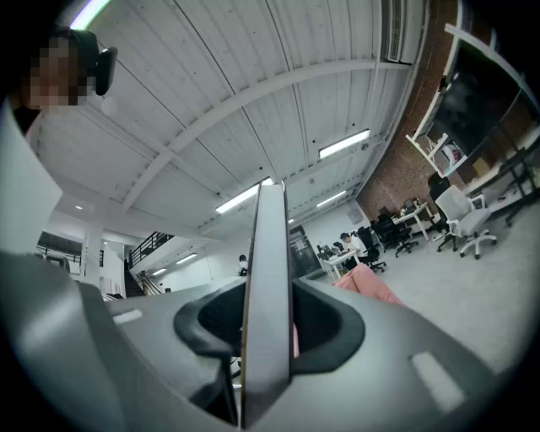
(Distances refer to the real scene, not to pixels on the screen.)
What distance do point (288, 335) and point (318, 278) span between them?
5426mm

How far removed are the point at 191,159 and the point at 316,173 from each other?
3064 mm

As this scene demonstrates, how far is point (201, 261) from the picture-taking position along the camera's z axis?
440.0 centimetres

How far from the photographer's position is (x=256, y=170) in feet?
8.218

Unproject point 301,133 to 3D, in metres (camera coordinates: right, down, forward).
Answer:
(0.598, -1.544, 2.044)

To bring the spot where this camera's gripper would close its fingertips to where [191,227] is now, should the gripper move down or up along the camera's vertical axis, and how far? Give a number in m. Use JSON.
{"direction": "down", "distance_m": 0.225}

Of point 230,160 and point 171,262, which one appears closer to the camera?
point 230,160

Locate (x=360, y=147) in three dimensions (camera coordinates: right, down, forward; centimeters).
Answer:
(232.8, -179.2, 256.7)

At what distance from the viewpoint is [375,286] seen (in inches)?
24.63

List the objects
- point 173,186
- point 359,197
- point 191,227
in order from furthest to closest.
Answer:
point 359,197
point 191,227
point 173,186

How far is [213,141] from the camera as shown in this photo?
64.42 inches

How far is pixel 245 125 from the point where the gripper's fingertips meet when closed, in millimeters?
2090

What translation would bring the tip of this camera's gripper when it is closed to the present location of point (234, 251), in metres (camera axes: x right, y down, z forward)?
(-1.197, 1.127, 4.207)

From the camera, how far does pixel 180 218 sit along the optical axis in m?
2.816

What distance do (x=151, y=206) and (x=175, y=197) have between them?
0.590m

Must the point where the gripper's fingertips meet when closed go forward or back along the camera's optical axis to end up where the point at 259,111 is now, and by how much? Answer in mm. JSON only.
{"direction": "forward", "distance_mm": 1382}

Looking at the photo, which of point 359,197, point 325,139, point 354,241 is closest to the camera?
point 325,139

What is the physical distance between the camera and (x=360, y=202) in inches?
206.95

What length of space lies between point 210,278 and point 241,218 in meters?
2.504

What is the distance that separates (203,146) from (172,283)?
556.5cm

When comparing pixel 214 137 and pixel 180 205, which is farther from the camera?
pixel 180 205

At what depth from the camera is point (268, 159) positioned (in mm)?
2360

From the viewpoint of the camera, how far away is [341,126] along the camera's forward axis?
2.112 metres

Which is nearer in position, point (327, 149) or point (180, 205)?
point (327, 149)

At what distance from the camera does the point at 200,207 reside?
9.171ft

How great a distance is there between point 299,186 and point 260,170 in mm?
1516

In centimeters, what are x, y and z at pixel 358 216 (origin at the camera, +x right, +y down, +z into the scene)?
(400.2, -5.5, 501.9)
